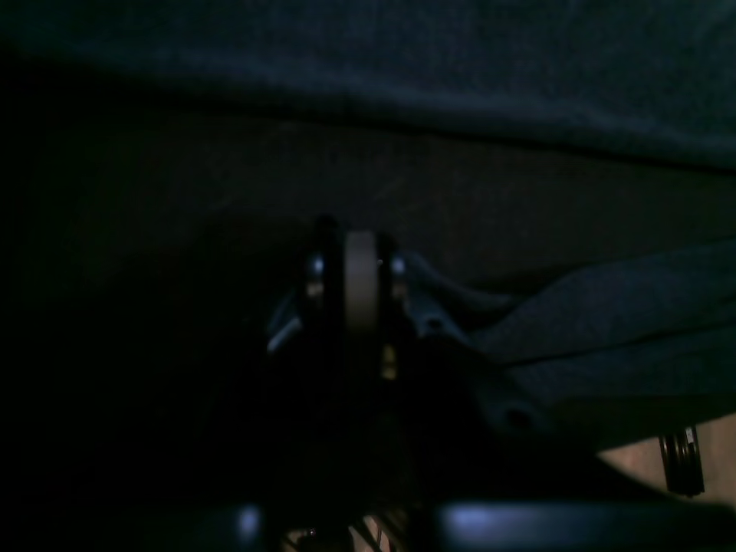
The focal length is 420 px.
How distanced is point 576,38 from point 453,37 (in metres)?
0.054

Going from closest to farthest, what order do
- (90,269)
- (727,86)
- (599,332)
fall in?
(90,269) → (599,332) → (727,86)

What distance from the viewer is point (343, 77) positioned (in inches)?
4.94

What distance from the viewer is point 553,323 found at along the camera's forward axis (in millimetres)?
131

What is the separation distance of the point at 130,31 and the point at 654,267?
0.184m

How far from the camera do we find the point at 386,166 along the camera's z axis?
12.8 centimetres

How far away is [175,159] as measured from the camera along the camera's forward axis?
108 millimetres

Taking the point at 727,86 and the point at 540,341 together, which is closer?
the point at 540,341

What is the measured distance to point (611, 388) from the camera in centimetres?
13.2

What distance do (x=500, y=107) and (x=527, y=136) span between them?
0.55 inches

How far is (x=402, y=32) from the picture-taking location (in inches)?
5.29

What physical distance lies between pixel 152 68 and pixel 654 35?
0.191m

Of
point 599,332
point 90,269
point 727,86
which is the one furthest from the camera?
point 727,86

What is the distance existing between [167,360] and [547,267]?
121mm

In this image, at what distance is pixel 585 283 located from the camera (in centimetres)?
14.2

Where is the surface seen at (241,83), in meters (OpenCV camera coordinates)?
(-0.035, -0.054, 0.115)

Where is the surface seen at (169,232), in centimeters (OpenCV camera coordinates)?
(-5.1, -1.1, 10.5)

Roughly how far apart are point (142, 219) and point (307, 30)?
0.074 metres

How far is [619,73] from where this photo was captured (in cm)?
16.5

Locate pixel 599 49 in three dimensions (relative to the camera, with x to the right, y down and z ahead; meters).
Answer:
(0.088, -0.086, 0.163)

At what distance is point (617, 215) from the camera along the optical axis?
157 mm

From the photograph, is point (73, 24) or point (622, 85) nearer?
point (73, 24)
